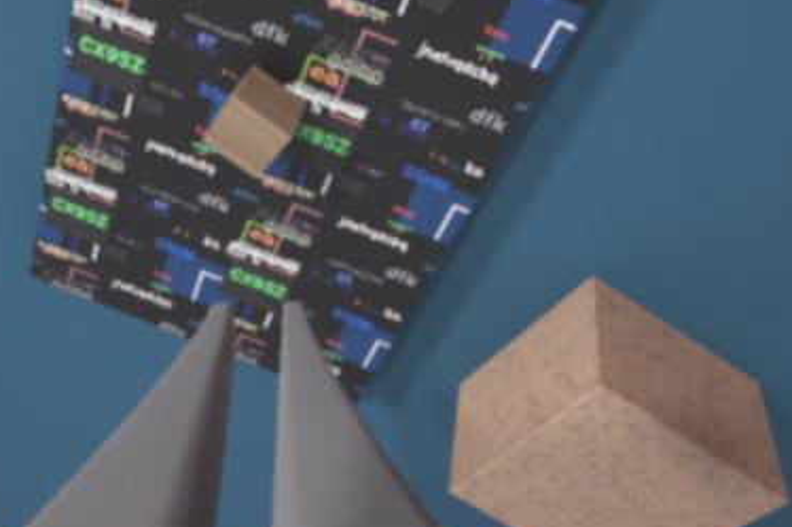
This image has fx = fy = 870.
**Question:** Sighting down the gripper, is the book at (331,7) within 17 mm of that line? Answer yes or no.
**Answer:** no

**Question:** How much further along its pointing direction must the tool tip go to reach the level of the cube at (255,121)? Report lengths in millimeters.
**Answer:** 103 mm

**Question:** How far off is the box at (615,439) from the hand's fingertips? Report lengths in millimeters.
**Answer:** 162 mm

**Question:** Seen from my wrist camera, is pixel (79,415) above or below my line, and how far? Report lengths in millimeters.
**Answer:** down: 171 mm

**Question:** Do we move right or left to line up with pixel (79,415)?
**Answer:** left

